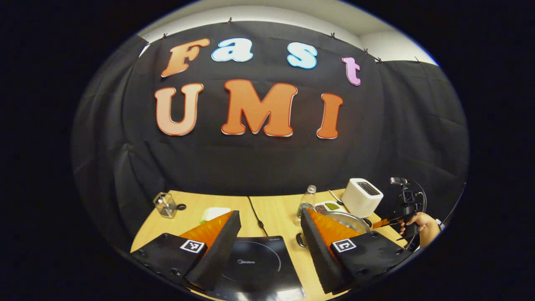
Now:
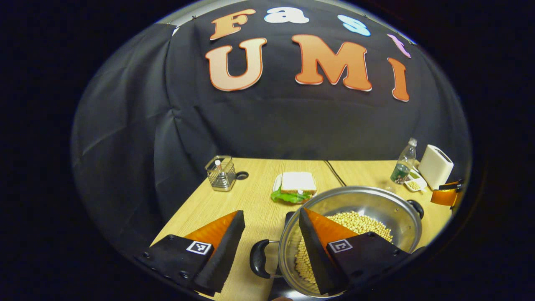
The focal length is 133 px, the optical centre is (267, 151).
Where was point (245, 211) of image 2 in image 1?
hidden
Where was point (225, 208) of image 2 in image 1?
hidden
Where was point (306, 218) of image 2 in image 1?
on the gripper
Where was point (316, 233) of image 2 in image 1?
on the gripper
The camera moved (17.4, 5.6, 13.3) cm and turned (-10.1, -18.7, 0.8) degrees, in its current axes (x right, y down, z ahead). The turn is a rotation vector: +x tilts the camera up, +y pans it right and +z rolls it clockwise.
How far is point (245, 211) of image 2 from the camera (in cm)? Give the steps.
Match in image 1: hidden, so can't triangulate
Depth ≈ 37.0 cm
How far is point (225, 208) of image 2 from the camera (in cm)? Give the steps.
Match in image 1: hidden, so can't triangulate
Depth ≈ 38.2 cm
